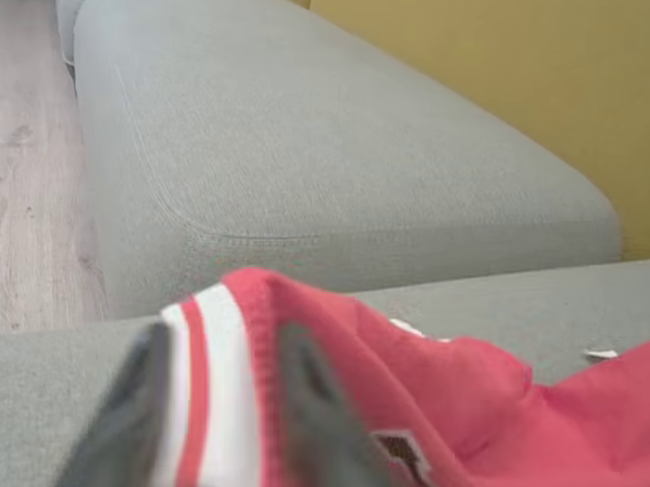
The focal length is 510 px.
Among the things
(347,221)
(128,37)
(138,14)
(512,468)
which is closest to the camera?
(512,468)

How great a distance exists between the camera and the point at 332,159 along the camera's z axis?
0.53 meters

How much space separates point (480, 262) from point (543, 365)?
24.5 cm

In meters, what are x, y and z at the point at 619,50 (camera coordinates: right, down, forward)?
(0.350, -0.231, 0.713)

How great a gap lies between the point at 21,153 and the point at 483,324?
1157 millimetres

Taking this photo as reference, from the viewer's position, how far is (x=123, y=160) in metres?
0.55

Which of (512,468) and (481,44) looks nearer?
(512,468)

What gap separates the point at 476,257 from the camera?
534 millimetres

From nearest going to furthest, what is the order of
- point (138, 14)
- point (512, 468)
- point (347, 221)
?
point (512, 468)
point (347, 221)
point (138, 14)

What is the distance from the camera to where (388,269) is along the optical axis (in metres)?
0.49

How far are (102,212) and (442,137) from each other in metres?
0.41

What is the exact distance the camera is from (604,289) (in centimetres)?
41.3

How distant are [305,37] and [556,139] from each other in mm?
432

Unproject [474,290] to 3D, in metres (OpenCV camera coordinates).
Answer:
(0.101, 0.034, 0.380)

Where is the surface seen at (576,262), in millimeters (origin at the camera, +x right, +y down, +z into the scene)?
(264, 22, 606)

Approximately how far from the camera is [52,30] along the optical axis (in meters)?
1.97

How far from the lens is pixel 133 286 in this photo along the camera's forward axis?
1.482 ft

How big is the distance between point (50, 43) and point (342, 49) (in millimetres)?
1478

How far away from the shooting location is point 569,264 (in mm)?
600

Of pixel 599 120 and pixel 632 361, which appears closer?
pixel 632 361

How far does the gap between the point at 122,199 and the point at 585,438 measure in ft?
1.45

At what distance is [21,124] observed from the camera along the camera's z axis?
48.63 inches

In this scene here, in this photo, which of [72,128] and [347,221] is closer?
[347,221]
